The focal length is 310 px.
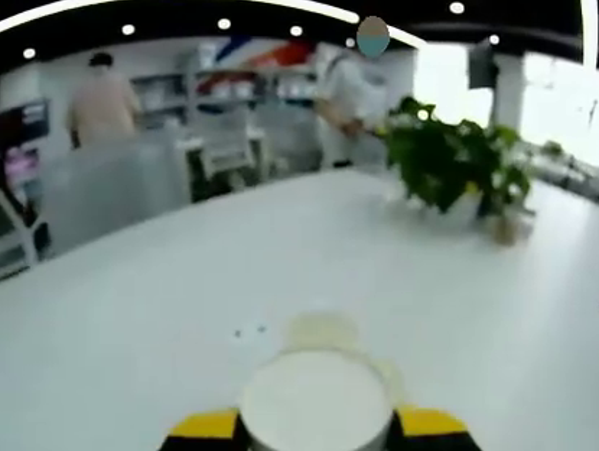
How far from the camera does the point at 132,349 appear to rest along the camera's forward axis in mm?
358

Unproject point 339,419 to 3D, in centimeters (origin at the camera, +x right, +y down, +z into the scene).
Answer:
(1.2, 5.8, 7.9)

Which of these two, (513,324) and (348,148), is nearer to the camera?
(513,324)

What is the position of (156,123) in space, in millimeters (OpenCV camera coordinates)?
(-2246, -1695, 4354)

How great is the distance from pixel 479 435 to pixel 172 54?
553.7 cm

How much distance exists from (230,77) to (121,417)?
553.5 centimetres

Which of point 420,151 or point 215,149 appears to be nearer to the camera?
point 420,151

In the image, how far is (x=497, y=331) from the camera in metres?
0.366

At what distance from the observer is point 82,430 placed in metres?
0.227

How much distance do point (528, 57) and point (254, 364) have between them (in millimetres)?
6122

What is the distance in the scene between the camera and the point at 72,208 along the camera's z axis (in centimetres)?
69.8

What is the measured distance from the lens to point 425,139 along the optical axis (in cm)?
61.8

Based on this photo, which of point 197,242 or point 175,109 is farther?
point 175,109

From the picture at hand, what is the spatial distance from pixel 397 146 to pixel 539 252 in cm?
44.7

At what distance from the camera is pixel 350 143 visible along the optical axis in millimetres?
1484

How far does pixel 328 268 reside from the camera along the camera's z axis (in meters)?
0.546

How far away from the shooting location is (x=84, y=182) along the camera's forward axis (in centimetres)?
71.6
